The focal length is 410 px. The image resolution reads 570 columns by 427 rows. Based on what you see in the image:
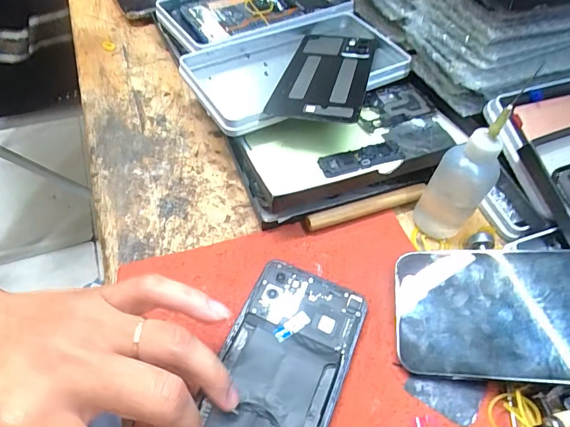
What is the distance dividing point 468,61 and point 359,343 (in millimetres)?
206

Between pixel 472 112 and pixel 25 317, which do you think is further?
pixel 472 112

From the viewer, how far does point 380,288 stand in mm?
275

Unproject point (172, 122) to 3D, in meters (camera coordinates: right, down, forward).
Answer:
(-0.099, -0.079, 0.356)

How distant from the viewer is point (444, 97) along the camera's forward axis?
0.323 m

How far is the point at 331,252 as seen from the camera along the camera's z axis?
0.288 meters

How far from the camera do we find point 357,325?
0.828 ft

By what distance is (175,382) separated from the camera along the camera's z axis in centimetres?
18.3

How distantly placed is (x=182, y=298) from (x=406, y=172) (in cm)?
18.4

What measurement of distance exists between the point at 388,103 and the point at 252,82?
0.386ft

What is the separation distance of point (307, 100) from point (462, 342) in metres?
0.192

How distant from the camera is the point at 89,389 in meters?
0.170

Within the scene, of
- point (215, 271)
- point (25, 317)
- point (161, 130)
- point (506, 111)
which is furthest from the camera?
point (161, 130)

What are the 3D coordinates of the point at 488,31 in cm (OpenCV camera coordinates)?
(13.5, -12.0, 26.8)

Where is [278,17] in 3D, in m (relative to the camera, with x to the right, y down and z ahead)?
(-0.006, -0.183, 0.378)

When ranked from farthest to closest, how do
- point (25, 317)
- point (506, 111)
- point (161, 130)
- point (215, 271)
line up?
point (161, 130)
point (215, 271)
point (506, 111)
point (25, 317)

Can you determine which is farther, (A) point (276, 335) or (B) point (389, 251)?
(B) point (389, 251)

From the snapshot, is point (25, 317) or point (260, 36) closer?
point (25, 317)

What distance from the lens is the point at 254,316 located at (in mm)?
252

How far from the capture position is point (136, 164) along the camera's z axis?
327 millimetres

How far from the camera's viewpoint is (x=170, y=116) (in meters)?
0.359

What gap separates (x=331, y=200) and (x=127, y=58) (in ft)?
0.846

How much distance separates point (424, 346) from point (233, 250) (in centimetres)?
13.7
